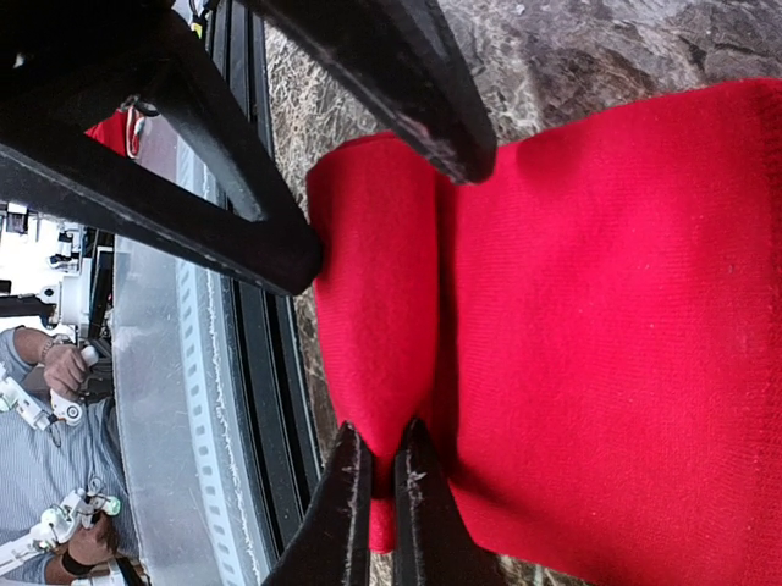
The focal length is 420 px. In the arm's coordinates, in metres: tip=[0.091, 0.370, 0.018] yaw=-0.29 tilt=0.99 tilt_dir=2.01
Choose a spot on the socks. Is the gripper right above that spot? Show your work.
Socks: pixel (373, 305)
Going straight down, the gripper lands at: (414, 434)
Gap right in the image ≈ 0.004 m
Gap up in the image ≈ 0.028 m
Image right, in the arm's axes = (cos(yaw), sin(yaw)) = (cos(-0.29), sin(-0.29)) = (0.958, -0.286)
Image up, in the arm's axes = (-sin(yaw), cos(yaw)) = (0.286, 0.958)
Move = gap right × image right + gap up × image up = 0.004 × (0.958, -0.286) + 0.028 × (0.286, 0.958) = (0.012, 0.026) m
Target = tip + move = (0.091, 0.370) + (0.012, 0.026) = (0.103, 0.396) m
Length of the move = √(0.012² + 0.026²) = 0.029 m
Lined up (within 0.02 m)? 0.029 ≥ 0.02, so no
